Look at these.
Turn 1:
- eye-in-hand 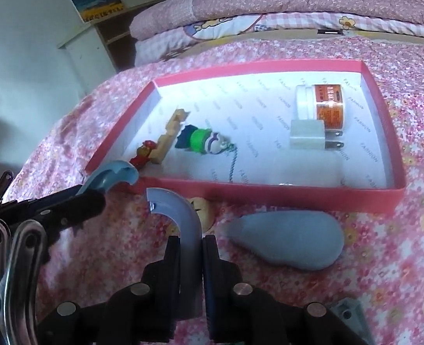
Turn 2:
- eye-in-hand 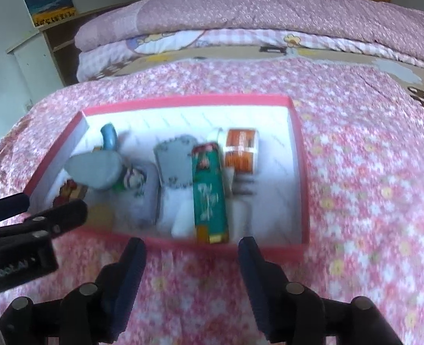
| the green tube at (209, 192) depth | 168 millimetres |
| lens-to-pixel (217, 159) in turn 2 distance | 182 millimetres |
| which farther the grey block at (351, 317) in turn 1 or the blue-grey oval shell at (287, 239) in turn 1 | The blue-grey oval shell |
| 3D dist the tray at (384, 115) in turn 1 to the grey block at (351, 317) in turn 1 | 157 millimetres |
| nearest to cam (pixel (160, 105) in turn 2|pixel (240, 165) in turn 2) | Pixel (240, 165) in turn 2 |
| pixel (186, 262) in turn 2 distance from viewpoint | 175 millimetres |
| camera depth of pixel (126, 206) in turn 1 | 222 millimetres |
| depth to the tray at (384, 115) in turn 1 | 160 millimetres |
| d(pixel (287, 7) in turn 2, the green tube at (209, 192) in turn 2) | 666 millimetres |
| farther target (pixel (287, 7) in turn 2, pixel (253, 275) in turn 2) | Pixel (287, 7) in turn 2 |
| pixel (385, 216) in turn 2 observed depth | 171 millimetres |
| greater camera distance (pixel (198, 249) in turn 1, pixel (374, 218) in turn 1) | Pixel (374, 218) in turn 1 |
